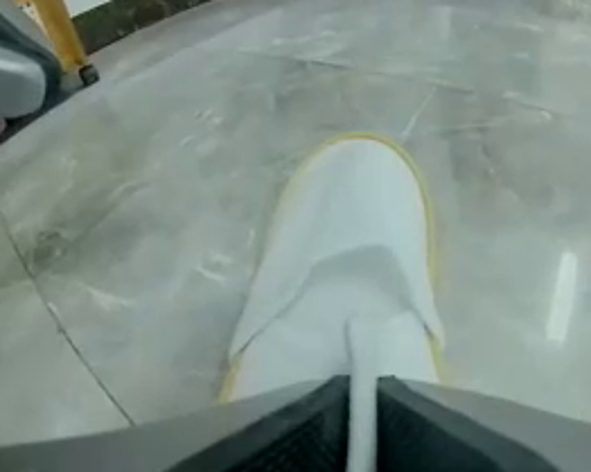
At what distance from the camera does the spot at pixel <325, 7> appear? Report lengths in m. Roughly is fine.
0.66 m.
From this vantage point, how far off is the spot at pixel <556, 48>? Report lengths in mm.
It's 378 mm away.
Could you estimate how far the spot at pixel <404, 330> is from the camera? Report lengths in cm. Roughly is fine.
About 14 cm from the camera.
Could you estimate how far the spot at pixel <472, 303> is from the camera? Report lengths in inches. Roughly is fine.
7 in.
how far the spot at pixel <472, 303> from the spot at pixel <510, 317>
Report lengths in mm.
approx 23 mm
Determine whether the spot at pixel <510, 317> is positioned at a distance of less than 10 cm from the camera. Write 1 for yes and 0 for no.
0
